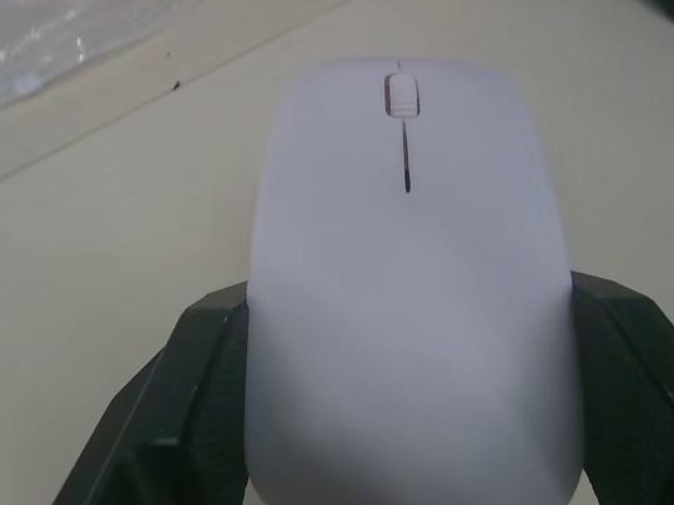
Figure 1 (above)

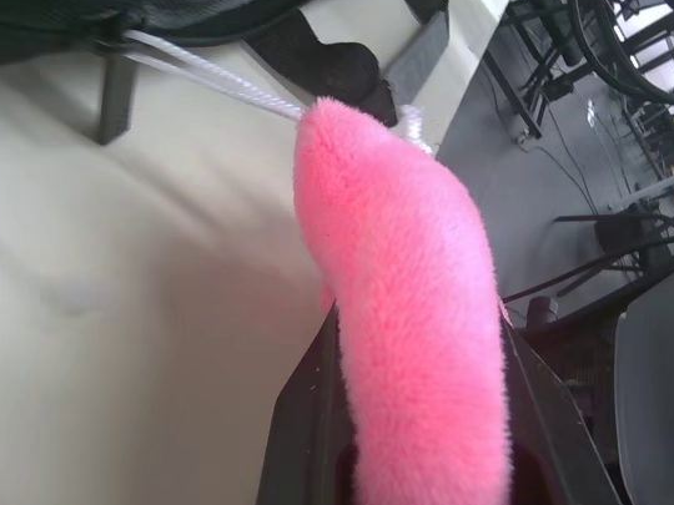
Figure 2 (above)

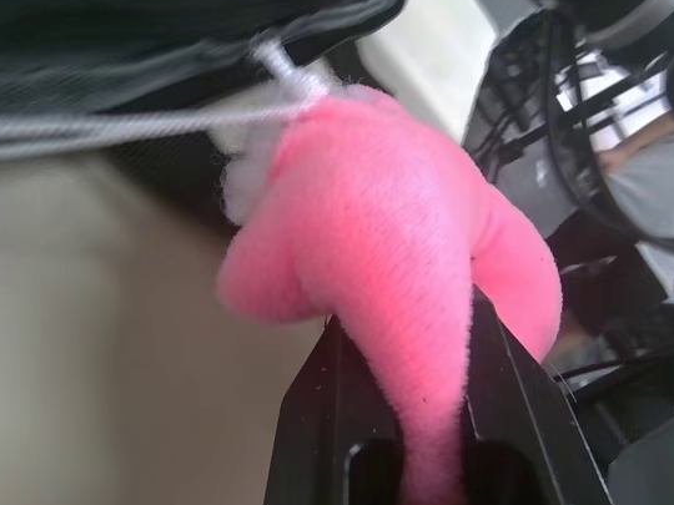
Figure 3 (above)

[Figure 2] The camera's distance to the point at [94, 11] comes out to 9 centimetres.
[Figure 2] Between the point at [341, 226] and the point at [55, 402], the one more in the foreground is the point at [341, 226].
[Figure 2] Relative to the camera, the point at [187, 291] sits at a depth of 11 centimetres.
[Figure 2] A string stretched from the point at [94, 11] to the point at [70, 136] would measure 3 centimetres.
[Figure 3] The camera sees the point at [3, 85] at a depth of 10 centimetres.
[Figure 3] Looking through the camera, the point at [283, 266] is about 7 centimetres away.
